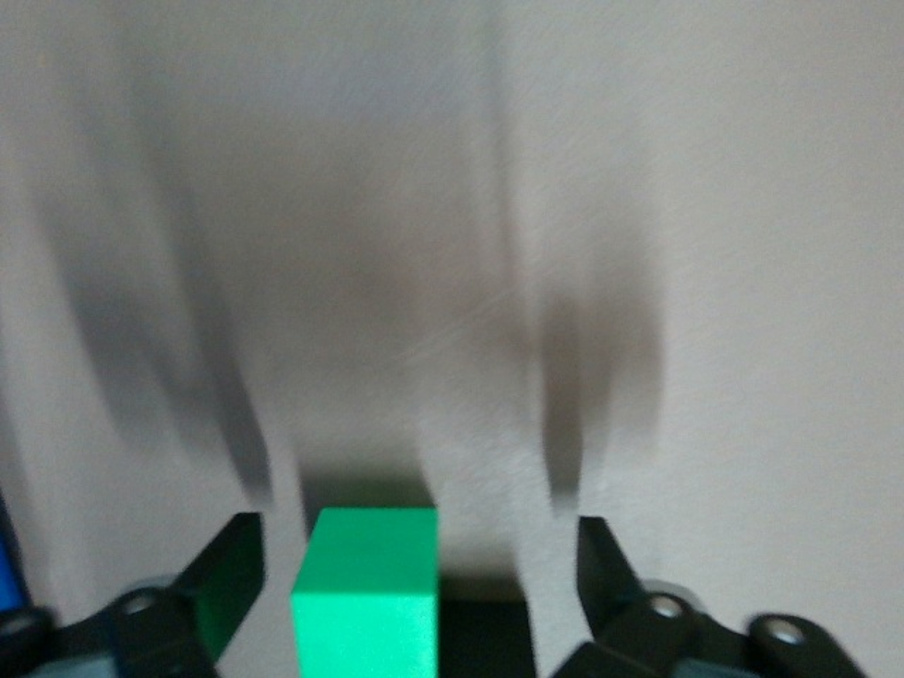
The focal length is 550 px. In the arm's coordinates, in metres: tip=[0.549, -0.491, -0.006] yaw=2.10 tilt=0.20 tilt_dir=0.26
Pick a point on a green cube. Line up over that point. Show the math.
Green cube: pixel (365, 592)
Spot straight below the gripper: (422, 552)
Error right in the picture ≈ -0.008 m
Error up in the picture ≈ 0.016 m (measured in the arm's xy plane; from this camera angle, the point appears below the landing spot)
Picture right, in the arm's axes = (cos(yaw), sin(yaw)) = (cos(2.10), sin(2.10)) = (-0.505, 0.863)
Picture up, in the arm's axes = (-sin(yaw), cos(yaw)) = (-0.863, -0.505)
Move = error right × picture right + error up × picture up = -0.008 × (-0.505, 0.863) + 0.016 × (-0.863, -0.505) = (-0.010, -0.015) m
Target = tip + move = (0.549, -0.491) + (-0.010, -0.015) = (0.539, -0.506) m
Length of the move = √((-0.010)² + (-0.015)²) = 0.018 m
Lined up to begin with (within 0.02 m)? 0.018 < 0.02, so yes
